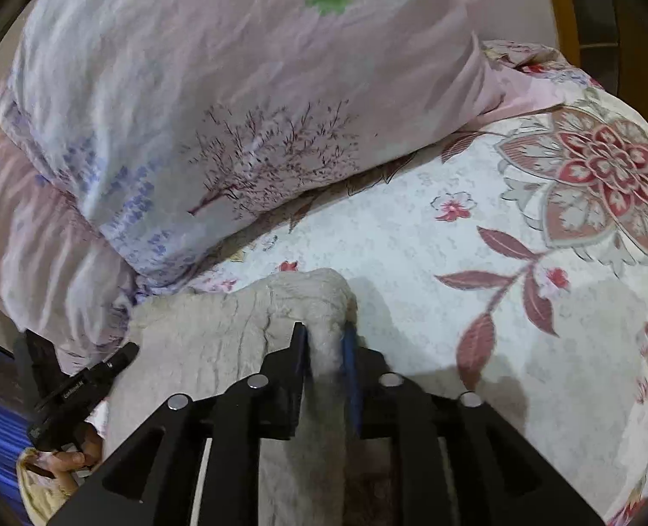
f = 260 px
[request] Which is more close to camera, the spot at pixel column 445, row 312 or the spot at pixel column 526, row 414?
[reply] The spot at pixel column 526, row 414.
[request] What distance is the spot at pixel column 274, row 226 from the camera at? No need to be exact. Say it as you would aloud.
[reply] Twenty-two centimetres.
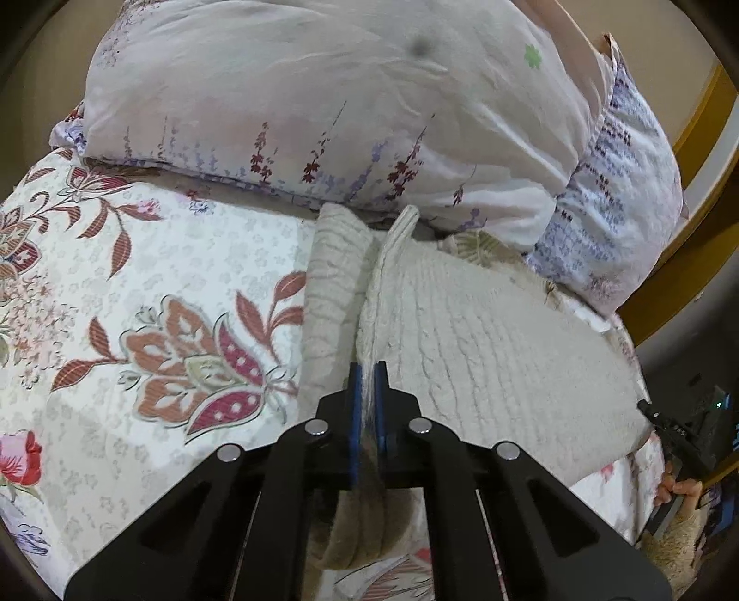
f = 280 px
[request] Which is more close to camera, the spot at pixel column 431, row 298 or the spot at pixel column 245, row 268?
[reply] The spot at pixel column 245, row 268.
[request] What distance is the spot at pixel column 486, row 346 from the camera at? No need to be exact. Say it as you would aloud.
[reply] Eighteen centimetres.
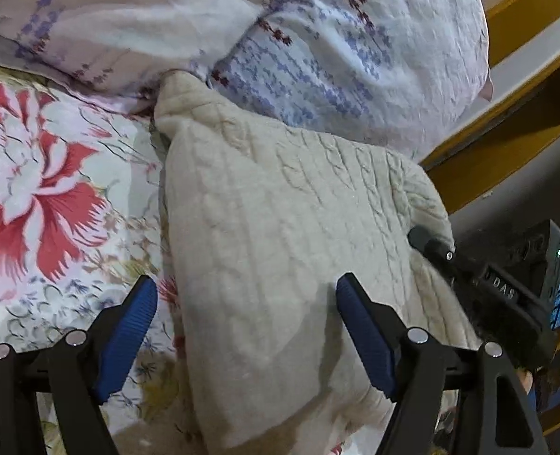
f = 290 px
[request] Which is more close to camera, the spot at pixel column 118, row 317 or the spot at pixel column 234, row 385?
[reply] The spot at pixel column 118, row 317.
[request] What distance is the spot at pixel column 164, row 331 from the camera at? No need to be exact. Say it as you would aloud.
[reply] Thirteen centimetres.
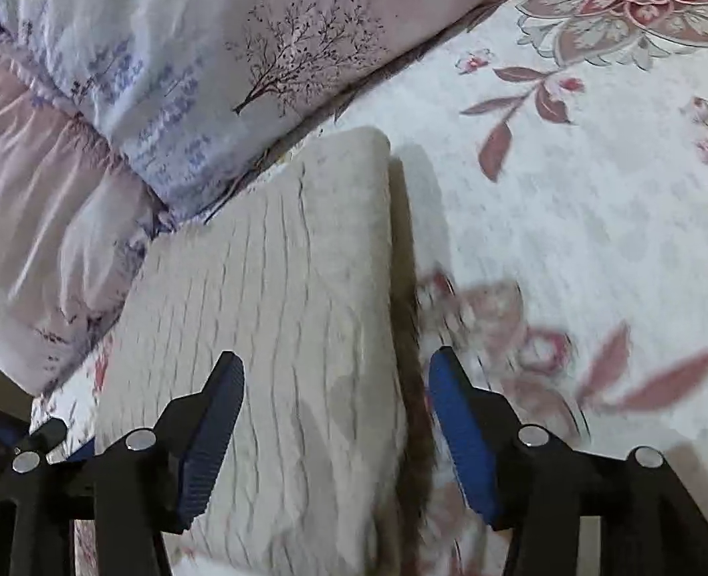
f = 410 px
[request] Which is more close to camera, the spot at pixel column 495, row 76 or the spot at pixel column 668, row 406?
[reply] The spot at pixel column 668, row 406.
[request] What distance is the spot at pixel column 470, row 56 from the camera at? No need to be exact. Say it as you would aloud.
[reply] Twenty-four centimetres.
